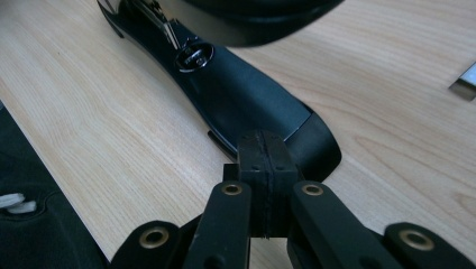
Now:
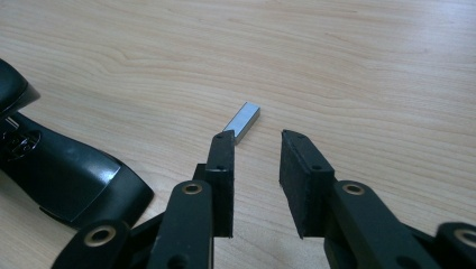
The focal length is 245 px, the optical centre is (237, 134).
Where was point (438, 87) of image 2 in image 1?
out of view
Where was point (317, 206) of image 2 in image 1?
on the gripper
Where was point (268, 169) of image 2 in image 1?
out of view
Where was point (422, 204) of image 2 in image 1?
out of view
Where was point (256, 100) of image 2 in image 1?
out of view
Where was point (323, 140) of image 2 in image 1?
out of view
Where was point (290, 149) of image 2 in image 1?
on the gripper
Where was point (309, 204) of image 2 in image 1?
on the gripper
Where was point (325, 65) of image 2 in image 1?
out of view
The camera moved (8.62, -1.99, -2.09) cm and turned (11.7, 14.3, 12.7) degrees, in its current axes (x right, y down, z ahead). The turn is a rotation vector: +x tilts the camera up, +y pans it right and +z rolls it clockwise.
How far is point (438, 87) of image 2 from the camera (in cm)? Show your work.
Same point in image 1: out of view, so can't triangulate
Depth by eye ≈ 20.4 cm
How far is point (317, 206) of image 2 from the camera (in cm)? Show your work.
Same point in image 1: it moves with the camera, so can't triangulate
Depth by eye ≈ 7.5 cm
